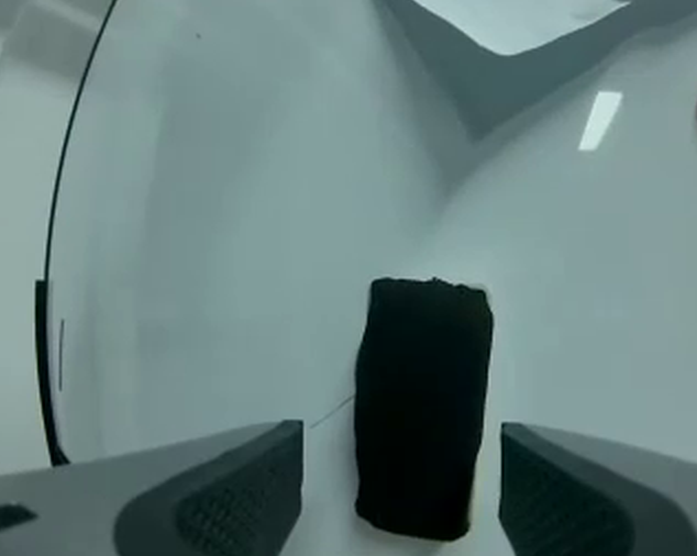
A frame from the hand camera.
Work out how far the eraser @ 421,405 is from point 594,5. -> 0.191 meters
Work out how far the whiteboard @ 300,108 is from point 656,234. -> 0.212 meters
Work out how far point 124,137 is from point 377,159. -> 0.347 meters
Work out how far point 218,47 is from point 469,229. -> 0.280 meters
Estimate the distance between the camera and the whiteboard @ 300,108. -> 0.203 meters
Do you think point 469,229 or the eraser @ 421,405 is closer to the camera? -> The eraser @ 421,405
